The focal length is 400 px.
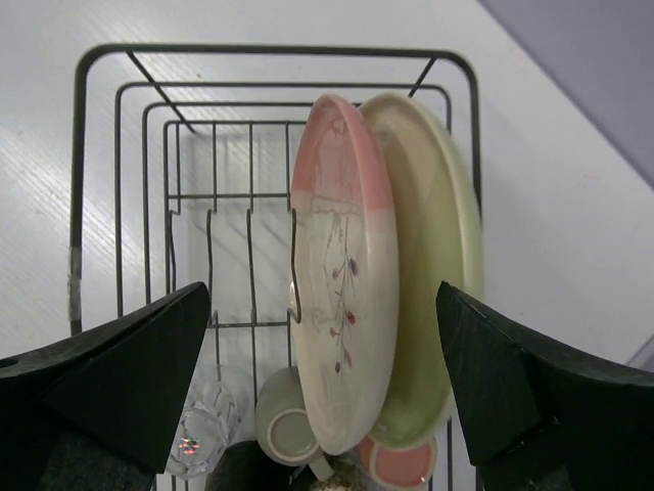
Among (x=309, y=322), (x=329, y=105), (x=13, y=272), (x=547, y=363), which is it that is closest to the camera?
(x=547, y=363)

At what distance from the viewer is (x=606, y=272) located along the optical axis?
38.2 centimetres

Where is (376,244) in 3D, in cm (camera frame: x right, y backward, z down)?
(1.6, -15.5, 0.1)

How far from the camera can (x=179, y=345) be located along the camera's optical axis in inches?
4.87

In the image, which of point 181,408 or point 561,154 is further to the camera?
point 561,154

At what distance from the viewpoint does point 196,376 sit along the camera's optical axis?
358 mm

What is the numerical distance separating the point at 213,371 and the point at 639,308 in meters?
0.408

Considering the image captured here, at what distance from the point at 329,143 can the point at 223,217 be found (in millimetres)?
160

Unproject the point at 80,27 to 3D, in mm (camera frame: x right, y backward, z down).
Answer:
(-222, -345, -188)

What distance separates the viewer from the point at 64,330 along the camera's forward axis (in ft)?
1.150

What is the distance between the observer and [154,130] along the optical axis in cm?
35.1

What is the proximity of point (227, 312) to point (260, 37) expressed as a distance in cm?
24.6

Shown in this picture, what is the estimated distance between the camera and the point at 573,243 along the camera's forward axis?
14.92 inches

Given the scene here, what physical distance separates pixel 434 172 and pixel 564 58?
0.908 ft

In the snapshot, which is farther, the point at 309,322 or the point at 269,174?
the point at 269,174

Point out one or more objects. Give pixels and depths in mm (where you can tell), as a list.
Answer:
- dish rack (277,48): 248 mm
- clear glass (199,431)
- cream-green plate (438,257): 180 mm
- grey-green cup (288,419): 288 mm
- pink cup (399,463): 255 mm
- pink-cream plate (342,297): 212 mm

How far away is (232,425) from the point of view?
11.43 inches

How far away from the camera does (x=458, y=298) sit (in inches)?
4.96
